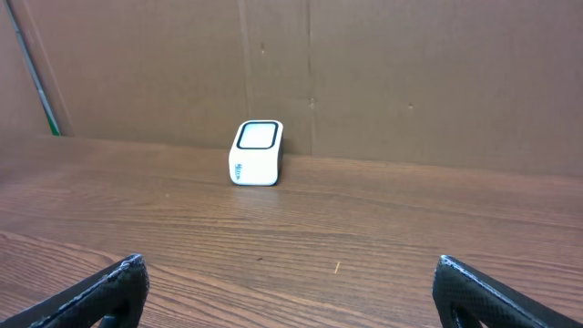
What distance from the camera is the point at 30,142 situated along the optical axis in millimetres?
859

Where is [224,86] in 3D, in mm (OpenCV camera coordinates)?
(-146, -175, 673)

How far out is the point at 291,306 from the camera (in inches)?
11.91

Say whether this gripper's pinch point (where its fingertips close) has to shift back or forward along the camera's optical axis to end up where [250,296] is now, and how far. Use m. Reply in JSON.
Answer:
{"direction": "forward", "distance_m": 0.223}

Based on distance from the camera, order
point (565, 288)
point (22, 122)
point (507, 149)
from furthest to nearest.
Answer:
point (22, 122) → point (507, 149) → point (565, 288)

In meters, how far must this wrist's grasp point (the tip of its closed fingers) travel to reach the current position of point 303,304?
0.238

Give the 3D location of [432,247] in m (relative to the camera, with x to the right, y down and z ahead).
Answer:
(0.181, 0.107, 0.371)

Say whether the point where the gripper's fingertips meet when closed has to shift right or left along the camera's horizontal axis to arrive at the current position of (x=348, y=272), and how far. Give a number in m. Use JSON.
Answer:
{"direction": "right", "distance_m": 0.069}

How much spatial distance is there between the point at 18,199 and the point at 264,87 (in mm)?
515

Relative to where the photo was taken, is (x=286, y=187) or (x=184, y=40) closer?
(x=286, y=187)

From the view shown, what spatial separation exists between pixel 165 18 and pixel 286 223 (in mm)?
542

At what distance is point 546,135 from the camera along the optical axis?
510 millimetres

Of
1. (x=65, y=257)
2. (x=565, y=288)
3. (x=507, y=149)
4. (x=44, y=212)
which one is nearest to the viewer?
(x=565, y=288)

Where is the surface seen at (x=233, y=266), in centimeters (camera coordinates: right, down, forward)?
(-6.7, 12.6, 35.9)

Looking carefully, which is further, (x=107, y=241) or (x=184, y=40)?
(x=184, y=40)

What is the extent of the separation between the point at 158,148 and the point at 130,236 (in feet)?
1.235

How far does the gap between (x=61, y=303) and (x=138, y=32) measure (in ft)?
2.573

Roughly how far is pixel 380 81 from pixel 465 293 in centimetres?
53.6

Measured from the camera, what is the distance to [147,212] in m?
0.479

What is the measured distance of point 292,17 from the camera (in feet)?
1.856

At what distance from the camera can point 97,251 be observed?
0.397m

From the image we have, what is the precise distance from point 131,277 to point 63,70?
3.380 ft

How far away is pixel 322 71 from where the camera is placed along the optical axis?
589mm

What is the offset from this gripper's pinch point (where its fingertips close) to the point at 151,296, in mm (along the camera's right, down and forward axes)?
(-151, 112, 228)

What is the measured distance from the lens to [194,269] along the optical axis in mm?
357

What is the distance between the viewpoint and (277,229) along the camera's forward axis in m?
0.423

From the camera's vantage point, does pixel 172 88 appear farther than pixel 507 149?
Yes
